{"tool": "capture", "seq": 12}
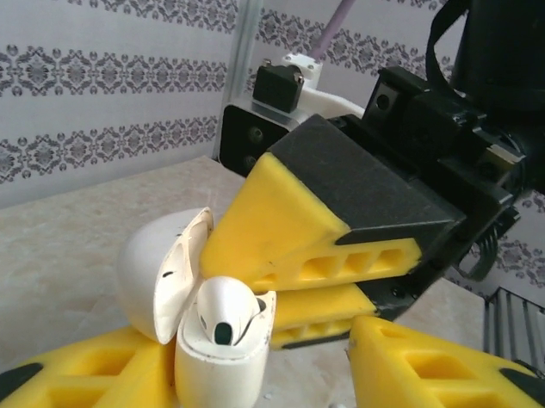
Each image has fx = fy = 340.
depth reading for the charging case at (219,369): 6.6 centimeters
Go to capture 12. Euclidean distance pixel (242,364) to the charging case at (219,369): 0.4 centimeters
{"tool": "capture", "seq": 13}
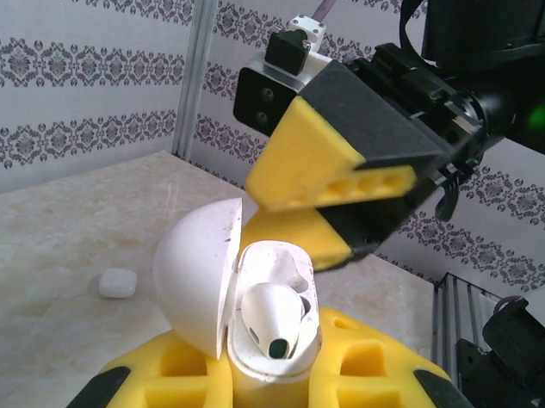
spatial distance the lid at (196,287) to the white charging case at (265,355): 1.9 centimeters
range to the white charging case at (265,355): 6.5 centimeters
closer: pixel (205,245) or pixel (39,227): pixel (205,245)
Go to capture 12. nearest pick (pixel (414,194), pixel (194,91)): pixel (414,194)
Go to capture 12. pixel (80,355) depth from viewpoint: 6.6 centimeters
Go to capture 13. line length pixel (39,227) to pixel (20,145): 15.9 centimeters
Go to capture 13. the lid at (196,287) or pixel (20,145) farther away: pixel (20,145)
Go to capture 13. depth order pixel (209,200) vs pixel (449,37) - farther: pixel (209,200)
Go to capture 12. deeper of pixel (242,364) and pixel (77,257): pixel (77,257)
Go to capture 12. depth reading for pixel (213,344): 6.9 centimeters
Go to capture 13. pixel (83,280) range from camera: 44.0 centimeters
